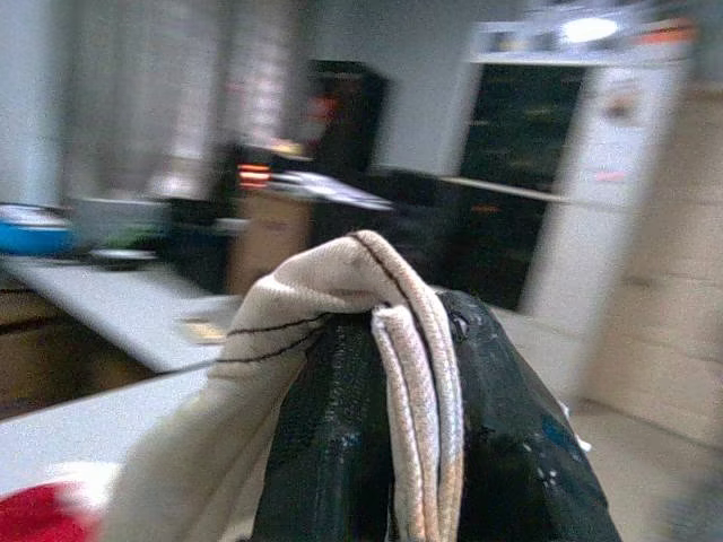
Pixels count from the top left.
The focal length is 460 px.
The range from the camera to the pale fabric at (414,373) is 62 millimetres.
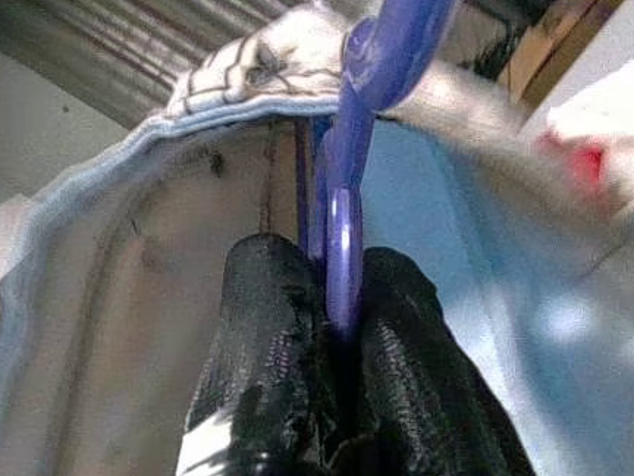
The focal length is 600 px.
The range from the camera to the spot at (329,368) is 69 millimetres.
